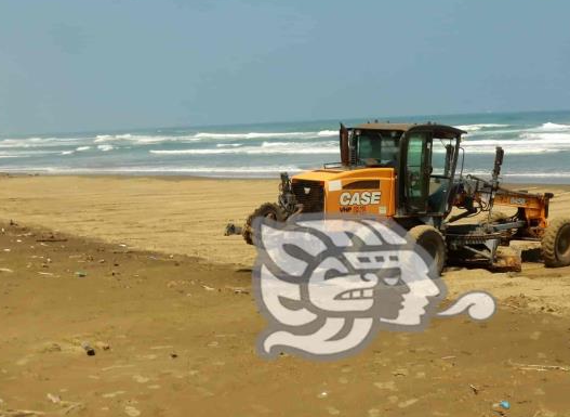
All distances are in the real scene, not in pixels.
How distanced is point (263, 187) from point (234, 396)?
73.6 feet

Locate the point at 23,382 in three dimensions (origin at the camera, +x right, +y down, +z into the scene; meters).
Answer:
(-2.14, 1.44, 7.18)

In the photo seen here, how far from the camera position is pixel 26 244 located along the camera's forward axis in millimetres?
15906

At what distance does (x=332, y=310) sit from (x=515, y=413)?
3.94 meters

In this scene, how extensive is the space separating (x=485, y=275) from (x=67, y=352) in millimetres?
6869

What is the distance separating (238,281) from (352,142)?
2699 mm

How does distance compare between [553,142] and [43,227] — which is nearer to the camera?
[43,227]

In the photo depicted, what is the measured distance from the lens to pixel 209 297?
11118 millimetres

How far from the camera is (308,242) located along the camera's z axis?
1179 centimetres

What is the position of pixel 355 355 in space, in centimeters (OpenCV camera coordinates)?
(69, 146, 834)

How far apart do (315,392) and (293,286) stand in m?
4.59

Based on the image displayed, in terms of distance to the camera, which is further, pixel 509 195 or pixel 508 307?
pixel 509 195

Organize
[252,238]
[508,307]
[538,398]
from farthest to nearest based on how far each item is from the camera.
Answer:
1. [252,238]
2. [508,307]
3. [538,398]

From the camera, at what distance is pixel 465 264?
13.4m

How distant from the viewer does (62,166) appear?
173ft

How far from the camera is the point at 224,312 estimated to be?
33.4ft

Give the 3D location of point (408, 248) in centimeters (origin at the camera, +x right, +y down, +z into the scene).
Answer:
(174, 56, 1195)

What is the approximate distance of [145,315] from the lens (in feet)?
32.6

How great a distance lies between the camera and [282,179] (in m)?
12.4

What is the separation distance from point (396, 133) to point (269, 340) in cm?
459

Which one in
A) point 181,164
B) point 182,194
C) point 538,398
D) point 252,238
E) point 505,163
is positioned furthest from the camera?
point 181,164

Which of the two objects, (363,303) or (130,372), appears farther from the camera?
(363,303)

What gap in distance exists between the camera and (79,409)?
661 centimetres
